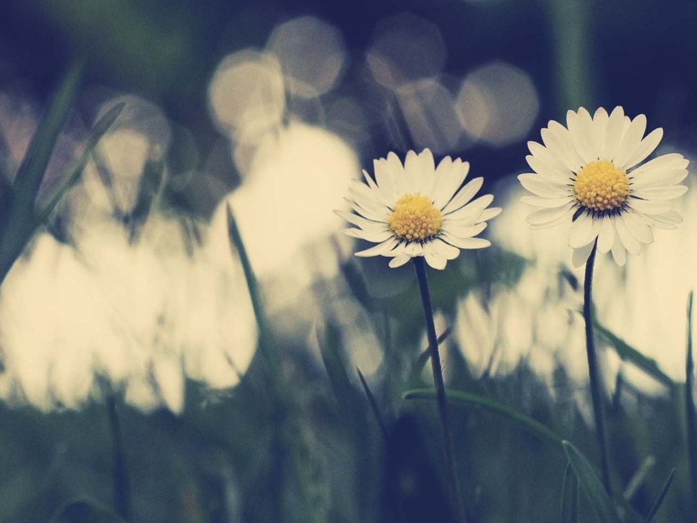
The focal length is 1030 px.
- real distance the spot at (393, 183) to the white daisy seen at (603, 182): 3cm
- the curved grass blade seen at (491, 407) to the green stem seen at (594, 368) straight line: 2cm
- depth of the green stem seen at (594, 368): 13cm
